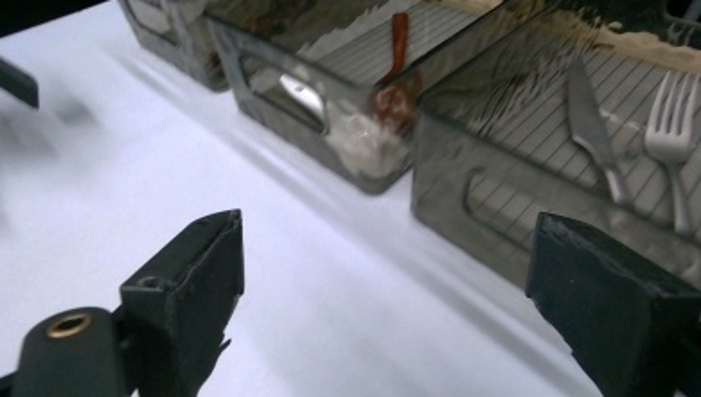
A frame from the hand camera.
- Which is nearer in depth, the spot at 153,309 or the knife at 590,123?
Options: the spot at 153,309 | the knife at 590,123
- the spot at 153,309
